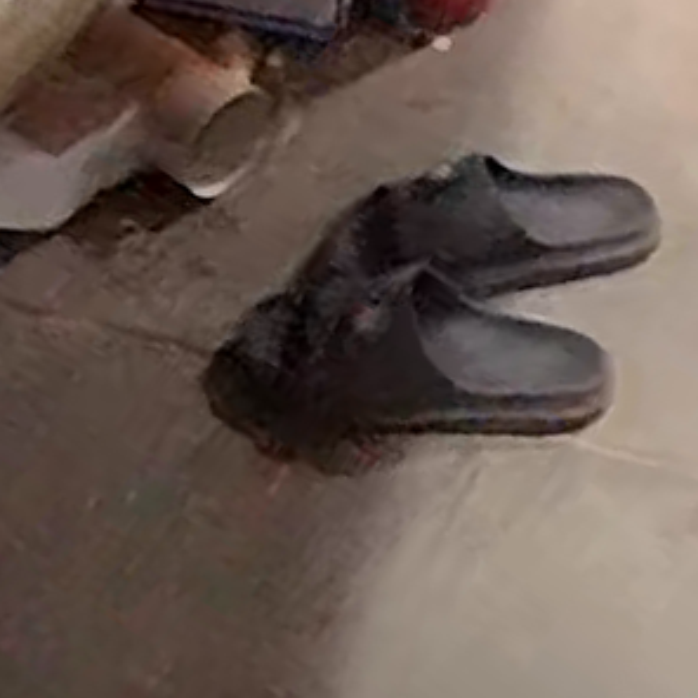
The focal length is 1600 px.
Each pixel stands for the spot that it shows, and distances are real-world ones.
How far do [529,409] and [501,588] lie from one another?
0.152 meters

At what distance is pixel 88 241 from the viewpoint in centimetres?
129.8

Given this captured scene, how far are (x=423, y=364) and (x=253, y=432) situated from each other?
14.1 centimetres

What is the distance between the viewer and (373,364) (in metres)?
1.193

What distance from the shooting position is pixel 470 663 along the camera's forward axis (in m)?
1.090

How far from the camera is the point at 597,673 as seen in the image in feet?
3.579

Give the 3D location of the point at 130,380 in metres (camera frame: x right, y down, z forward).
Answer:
(-0.172, 0.025, 1.281)

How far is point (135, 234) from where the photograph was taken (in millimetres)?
1302

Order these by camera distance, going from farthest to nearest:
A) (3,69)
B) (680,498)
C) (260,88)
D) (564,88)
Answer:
(564,88) > (260,88) > (680,498) > (3,69)

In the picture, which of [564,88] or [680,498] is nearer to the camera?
[680,498]

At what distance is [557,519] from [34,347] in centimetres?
41.5

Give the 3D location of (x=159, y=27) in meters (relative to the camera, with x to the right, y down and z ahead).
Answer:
(-0.148, -0.252, 1.264)

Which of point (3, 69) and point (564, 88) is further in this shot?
point (564, 88)

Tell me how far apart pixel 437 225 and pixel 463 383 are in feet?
0.418

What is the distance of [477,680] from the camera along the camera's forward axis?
3.552 ft

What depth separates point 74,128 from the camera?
1.267 meters

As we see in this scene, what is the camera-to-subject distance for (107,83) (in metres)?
1.266

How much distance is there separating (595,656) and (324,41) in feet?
1.909

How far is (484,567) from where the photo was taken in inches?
44.74

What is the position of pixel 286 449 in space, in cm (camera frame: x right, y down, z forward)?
(-4.5, 7.2, 116.4)

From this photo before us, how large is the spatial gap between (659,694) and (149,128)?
604mm

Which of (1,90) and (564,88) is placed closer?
(1,90)

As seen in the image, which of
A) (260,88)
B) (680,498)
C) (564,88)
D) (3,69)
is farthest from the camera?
(564,88)
